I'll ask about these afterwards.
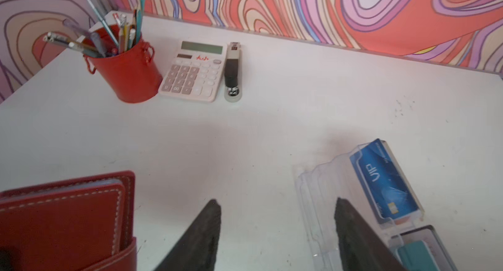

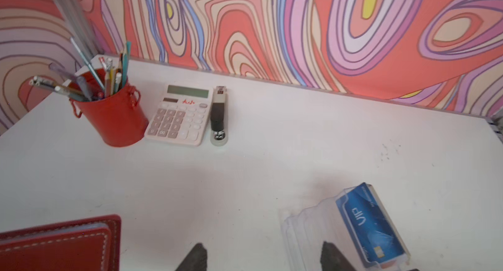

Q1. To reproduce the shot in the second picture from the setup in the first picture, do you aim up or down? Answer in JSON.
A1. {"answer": "up"}

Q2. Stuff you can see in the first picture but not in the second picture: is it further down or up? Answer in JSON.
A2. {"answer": "down"}

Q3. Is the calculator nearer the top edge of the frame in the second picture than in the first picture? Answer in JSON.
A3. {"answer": "no"}

